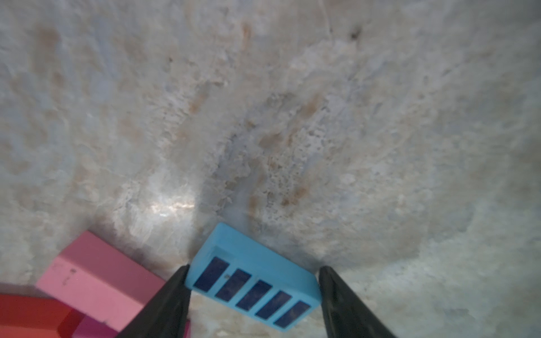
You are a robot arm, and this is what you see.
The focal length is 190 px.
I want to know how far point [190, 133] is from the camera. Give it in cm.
7.4 cm
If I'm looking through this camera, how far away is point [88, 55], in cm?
6.4 cm
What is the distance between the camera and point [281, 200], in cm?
8.7 cm
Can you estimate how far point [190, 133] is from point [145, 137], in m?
0.018 m
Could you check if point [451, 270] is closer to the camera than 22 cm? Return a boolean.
True
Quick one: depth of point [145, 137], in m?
0.075 m
